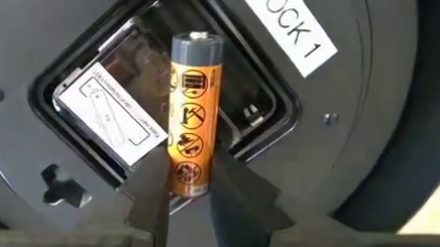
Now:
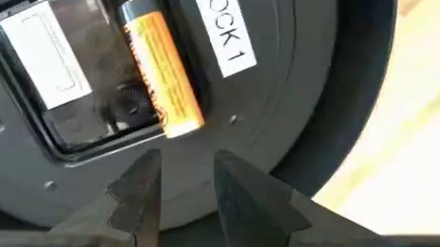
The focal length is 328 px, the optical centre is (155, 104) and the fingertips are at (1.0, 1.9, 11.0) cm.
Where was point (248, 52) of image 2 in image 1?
[325, 42]
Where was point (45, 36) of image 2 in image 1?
[106, 95]
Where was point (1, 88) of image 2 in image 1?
[77, 158]
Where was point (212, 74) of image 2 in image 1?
[290, 76]
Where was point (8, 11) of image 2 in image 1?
[63, 84]
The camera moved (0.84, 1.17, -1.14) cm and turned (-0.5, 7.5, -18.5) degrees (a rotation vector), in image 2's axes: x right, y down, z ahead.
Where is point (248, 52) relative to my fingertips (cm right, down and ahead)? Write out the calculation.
Match in image 1: (325, 42)
Lens distortion: small
With the camera's turn undone = (325, 42) rotated by (0.5, -7.5, 18.5) degrees = (285, 90)
Disparity in y = 90 - 52 = 38 px
Pixels from centre = 90 - 104 = -14 px
Depth = (focal length × move down - pixels from centre × move ahead) / disparity = (328 × 1.17 - (-14) × (-1.14)) / 38 = (383.76 - 15.96) / 38 = 367.8 / 38 = 9.7 cm
Right of the camera = (x - centre x) × depth / focal length = (248 - 155) × 9.7 / 328 = 2.8 cm
Down from the camera = (y - centre y) × depth / focal length = (52 - 104) × 9.7 / 328 = -1.5 cm
Offset = (right, down, depth) - fingertips = (2.8, -1.5, 9.7) - (1.0, 1.9, 11.0) = (1.8, -3.4, -1.3) cm
Is that point where the fingertips would close? no
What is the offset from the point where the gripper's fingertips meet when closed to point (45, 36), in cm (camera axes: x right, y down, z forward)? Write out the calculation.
Match in image 1: (106, 95)
Lens distortion: small
With the camera's turn undone = (106, 95) rotated by (0.5, -7.5, 18.5) degrees = (68, 69)
Disparity in y = 69 - 36 = 33 px
Pixels from centre = 69 - 104 = -35 px
Depth = (focal length × move down - pixels from centre × move ahead) / disparity = (328 × 1.17 - (-35) × (-1.14)) / 33 = (383.76 - 39.9) / 33 = 343.86 / 33 = 10.4 cm
Right of the camera = (x - centre x) × depth / focal length = (45 - 155) × 10.4 / 328 = -3.5 cm
Down from the camera = (y - centre y) × depth / focal length = (36 - 104) × 10.4 / 328 = -2.2 cm
Offset = (right, down, depth) - fingertips = (-3.5, -2.2, 10.4) - (1.0, 1.9, 11.0) = (-4.5, -4.1, -0.6) cm
Is that point where the fingertips would close? no
